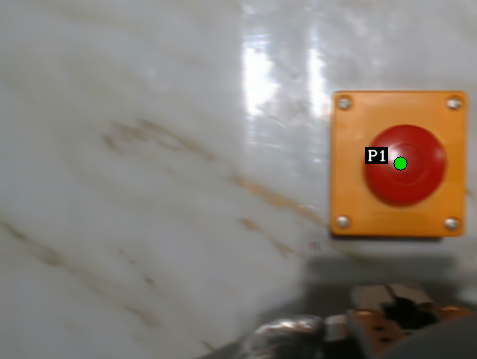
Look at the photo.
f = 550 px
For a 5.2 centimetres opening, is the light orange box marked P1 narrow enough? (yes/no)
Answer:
No
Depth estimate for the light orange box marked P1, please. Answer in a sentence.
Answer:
I'd say 27.9 centimetres.
